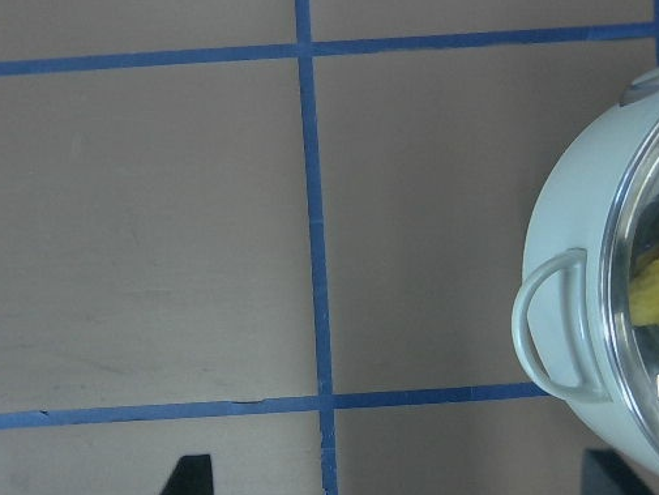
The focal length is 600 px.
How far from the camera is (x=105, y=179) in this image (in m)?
0.41

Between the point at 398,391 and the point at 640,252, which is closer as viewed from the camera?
the point at 640,252

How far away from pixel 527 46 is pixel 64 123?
0.32m

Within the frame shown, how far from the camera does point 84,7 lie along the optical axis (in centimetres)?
41.7

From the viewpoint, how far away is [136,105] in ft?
1.36

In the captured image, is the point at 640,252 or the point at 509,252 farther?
the point at 509,252

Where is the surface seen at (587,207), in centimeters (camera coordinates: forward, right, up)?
(27.7, 12.0, 1.9)

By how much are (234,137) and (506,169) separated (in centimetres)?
18.6

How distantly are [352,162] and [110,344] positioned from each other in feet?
0.67

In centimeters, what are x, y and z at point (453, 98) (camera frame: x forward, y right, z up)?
(40.6, 8.4, 10.1)

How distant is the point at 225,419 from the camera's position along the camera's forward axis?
406mm

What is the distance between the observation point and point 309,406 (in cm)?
40.5

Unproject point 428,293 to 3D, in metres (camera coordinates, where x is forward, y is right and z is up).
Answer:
(0.404, 0.067, -0.031)

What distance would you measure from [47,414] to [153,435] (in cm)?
7.3

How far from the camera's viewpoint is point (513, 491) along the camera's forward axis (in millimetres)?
399

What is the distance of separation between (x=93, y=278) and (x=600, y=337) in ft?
1.04

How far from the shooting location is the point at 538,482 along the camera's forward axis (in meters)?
0.40

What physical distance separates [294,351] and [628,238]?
0.22 metres

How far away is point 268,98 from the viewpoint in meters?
0.41

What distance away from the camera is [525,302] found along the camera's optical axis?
29.0 centimetres
